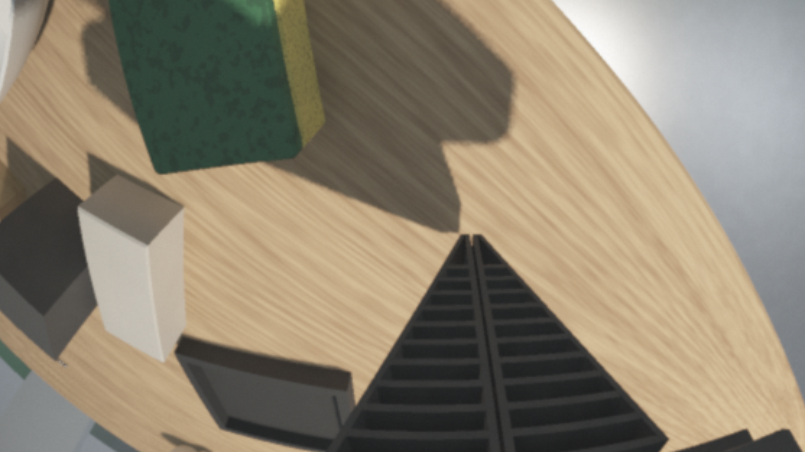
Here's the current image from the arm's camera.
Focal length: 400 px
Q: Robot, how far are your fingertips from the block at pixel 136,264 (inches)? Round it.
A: 5 in
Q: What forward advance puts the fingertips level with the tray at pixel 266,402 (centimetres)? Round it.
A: 2 cm
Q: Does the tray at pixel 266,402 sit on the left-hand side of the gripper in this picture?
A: yep
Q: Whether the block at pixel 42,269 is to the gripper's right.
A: nope
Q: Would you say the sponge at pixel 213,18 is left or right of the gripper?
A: left
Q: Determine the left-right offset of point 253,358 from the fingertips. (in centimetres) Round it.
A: left 11 cm
